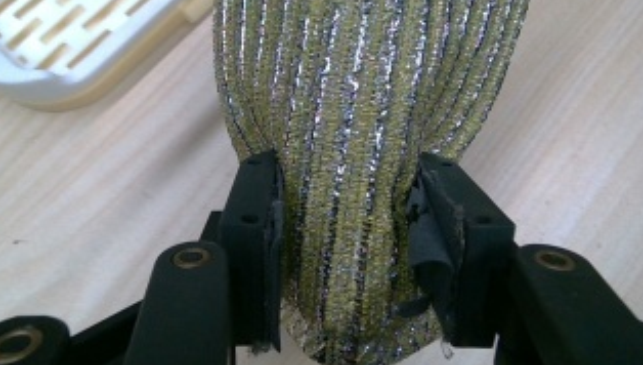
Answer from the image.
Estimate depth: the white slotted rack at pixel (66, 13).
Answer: About 18.1 cm from the camera.
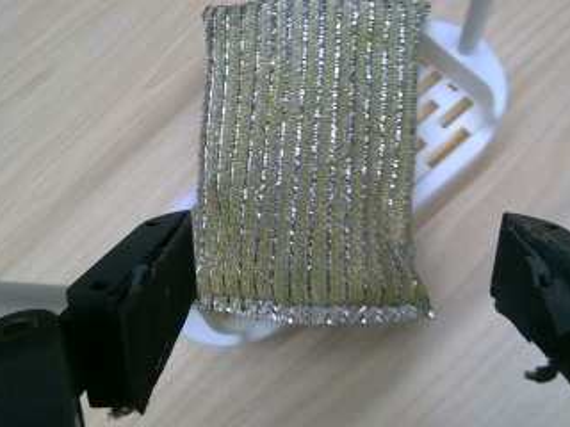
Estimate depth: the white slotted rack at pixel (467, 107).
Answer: About 15.7 cm from the camera.
